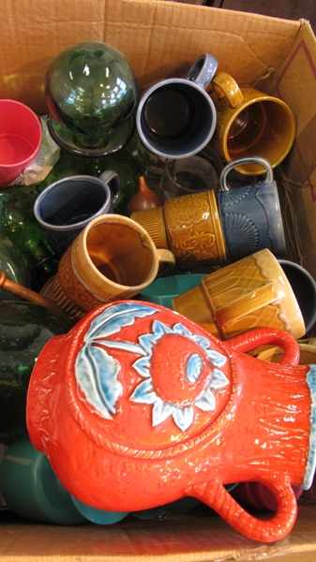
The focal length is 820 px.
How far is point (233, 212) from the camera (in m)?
0.86
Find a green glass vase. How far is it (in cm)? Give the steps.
Pixel: (91, 99)
Edges: (88, 43), (95, 155)
Apparent size = √((95 - 88)² + (155 - 43)²) = 112 px
Actual size ≈ 11.7 cm
Distance from the camera = focal length · actual size / apparent size = 820 · 11.7 / 112 = 85.7 cm
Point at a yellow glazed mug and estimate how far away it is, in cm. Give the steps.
Pixel: (105, 265)
Edges: (50, 298), (150, 238)
Apparent size = √((150 - 50)² + (298 - 238)²) = 117 px
Actual size ≈ 11.7 cm
Distance from the camera = focal length · actual size / apparent size = 820 · 11.7 / 117 = 82.0 cm
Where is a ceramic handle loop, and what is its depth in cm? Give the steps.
Pixel: (248, 520)
Edges: (188, 493), (295, 517)
Apparent size = √((295 - 188)² + (517 - 493)²) = 110 px
Actual size ≈ 8.8 cm
Distance from the camera = focal length · actual size / apparent size = 820 · 8.8 / 110 = 65.6 cm
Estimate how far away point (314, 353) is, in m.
0.83
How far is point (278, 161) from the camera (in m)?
0.97
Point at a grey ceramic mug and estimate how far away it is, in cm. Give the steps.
Pixel: (179, 112)
Edges: (156, 154), (212, 55)
Apparent size = √((212 - 156)² + (154 - 55)²) = 114 px
Actual size ≈ 12.7 cm
Distance from the camera = focal length · actual size / apparent size = 820 · 12.7 / 114 = 91.4 cm
